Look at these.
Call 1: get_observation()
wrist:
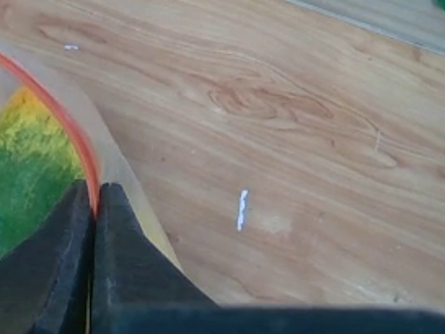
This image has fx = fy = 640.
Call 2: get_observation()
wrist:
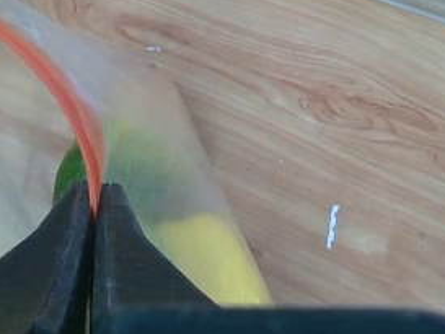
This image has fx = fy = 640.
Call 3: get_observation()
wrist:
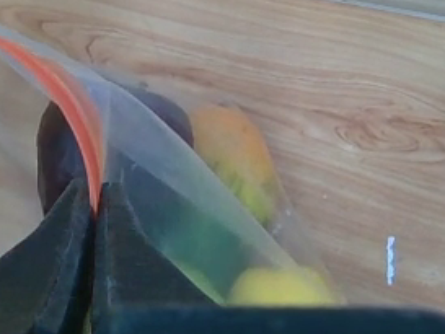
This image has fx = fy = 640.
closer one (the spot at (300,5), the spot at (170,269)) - The spot at (170,269)
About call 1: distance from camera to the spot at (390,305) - 41.7 centimeters
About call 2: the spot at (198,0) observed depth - 41.9 centimeters
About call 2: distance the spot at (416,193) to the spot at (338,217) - 4.9 centimeters
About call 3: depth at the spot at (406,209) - 37.4 centimeters
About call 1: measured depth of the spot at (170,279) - 9.1 centimeters
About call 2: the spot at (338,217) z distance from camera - 39.3 centimeters
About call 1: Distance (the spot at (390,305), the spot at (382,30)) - 18.2 centimeters
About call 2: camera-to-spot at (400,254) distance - 39.0 centimeters
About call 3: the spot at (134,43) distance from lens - 41.4 centimeters
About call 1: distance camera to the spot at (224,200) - 41.2 centimeters
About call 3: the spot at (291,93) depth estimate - 39.7 centimeters
